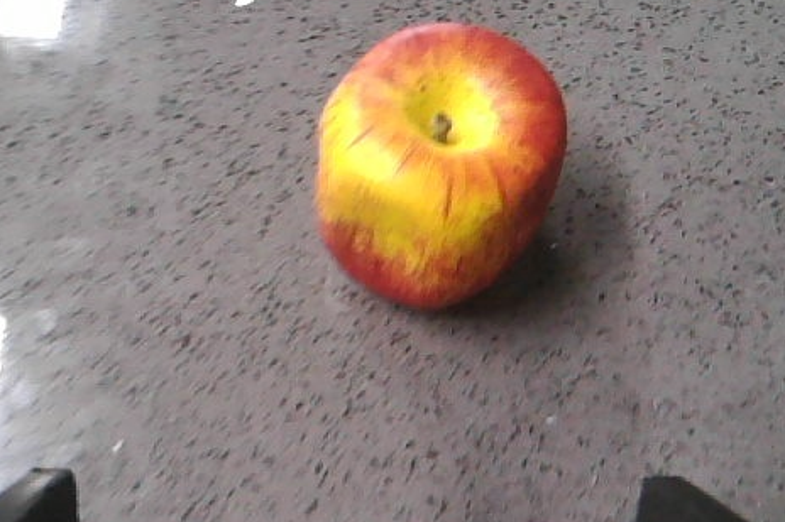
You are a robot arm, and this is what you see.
In reality, the apple is 6 centimetres wide.
The range from the camera to the apple is 20 centimetres.
